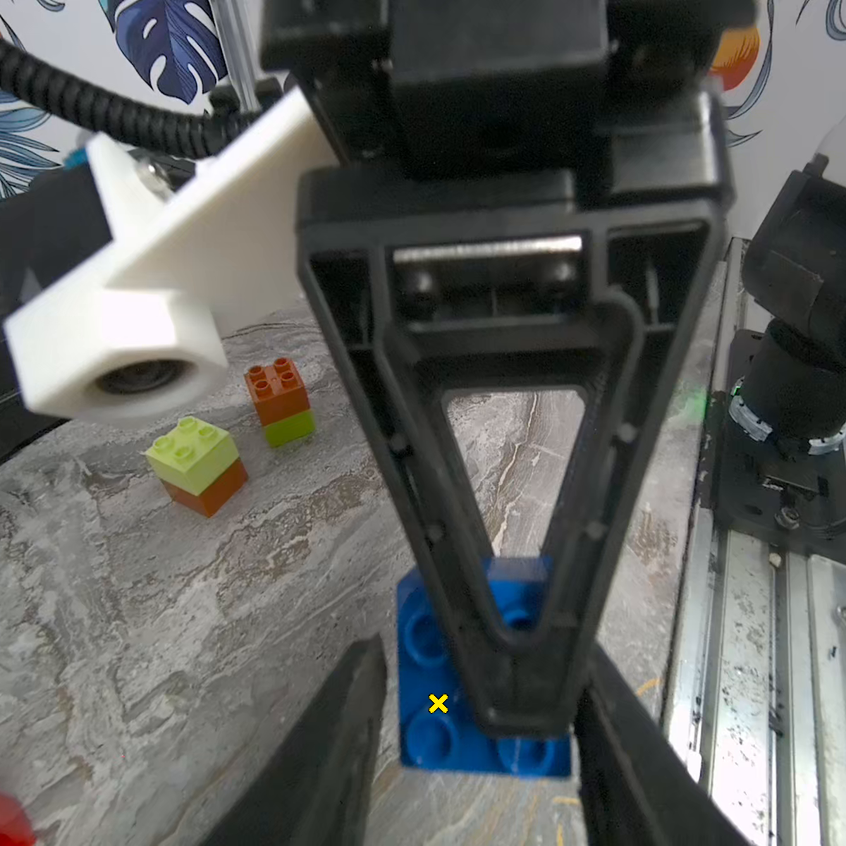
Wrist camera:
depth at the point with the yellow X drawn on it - 0.086 metres.
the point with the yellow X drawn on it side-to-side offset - Left 0.007 metres.
